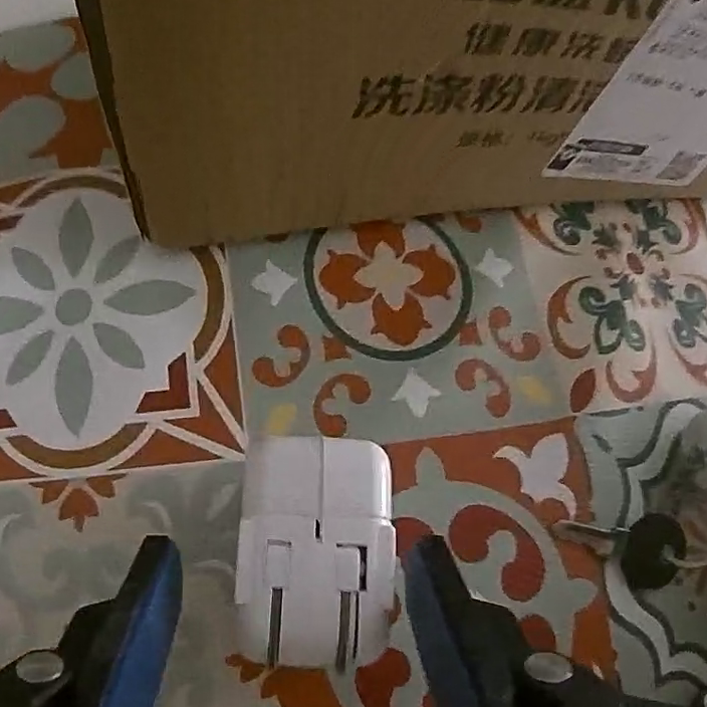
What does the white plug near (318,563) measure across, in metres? 0.029 m wide.
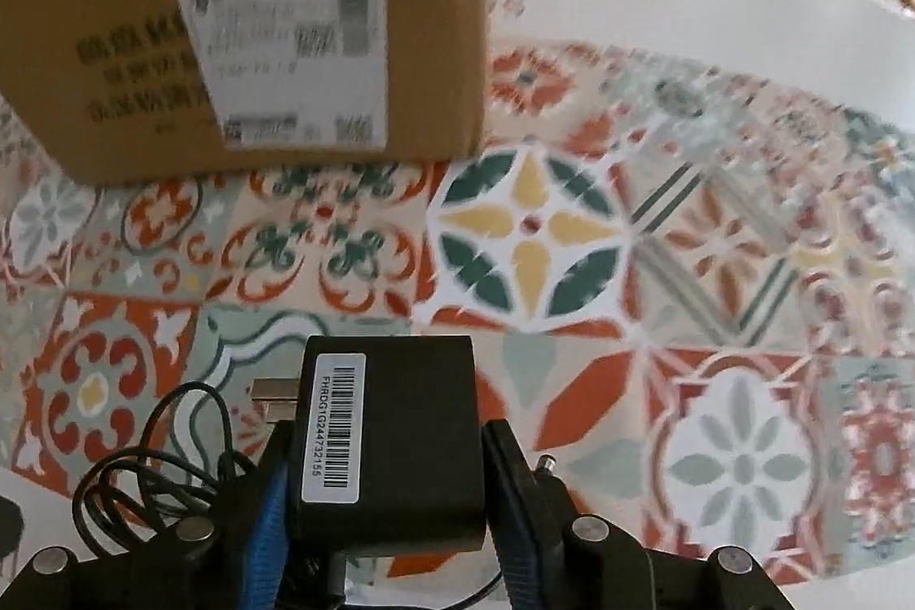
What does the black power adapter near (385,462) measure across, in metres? 0.040 m wide.
